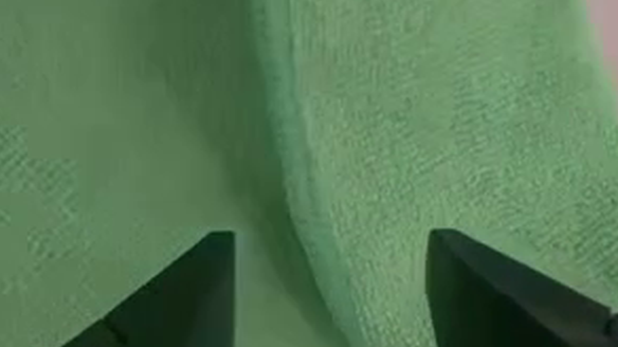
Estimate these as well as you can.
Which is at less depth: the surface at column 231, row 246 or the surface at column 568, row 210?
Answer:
The surface at column 231, row 246.
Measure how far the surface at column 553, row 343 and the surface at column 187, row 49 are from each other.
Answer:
10.6cm.
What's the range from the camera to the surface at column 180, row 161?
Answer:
14.9cm.
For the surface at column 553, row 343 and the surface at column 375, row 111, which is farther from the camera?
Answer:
The surface at column 375, row 111.
